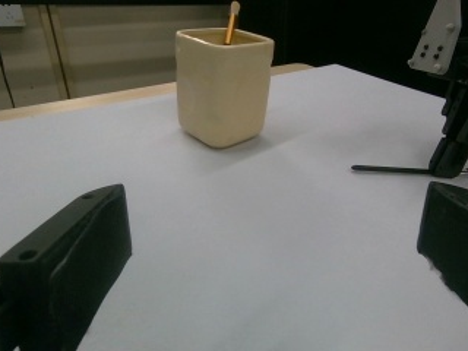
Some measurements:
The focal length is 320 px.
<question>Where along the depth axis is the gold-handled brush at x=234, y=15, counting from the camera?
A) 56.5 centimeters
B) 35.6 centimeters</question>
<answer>B</answer>
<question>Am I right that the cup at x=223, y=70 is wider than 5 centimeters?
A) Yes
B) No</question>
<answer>A</answer>
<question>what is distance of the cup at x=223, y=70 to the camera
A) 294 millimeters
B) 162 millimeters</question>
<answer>A</answer>
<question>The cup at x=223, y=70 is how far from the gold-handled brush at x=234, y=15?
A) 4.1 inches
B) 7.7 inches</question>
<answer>A</answer>
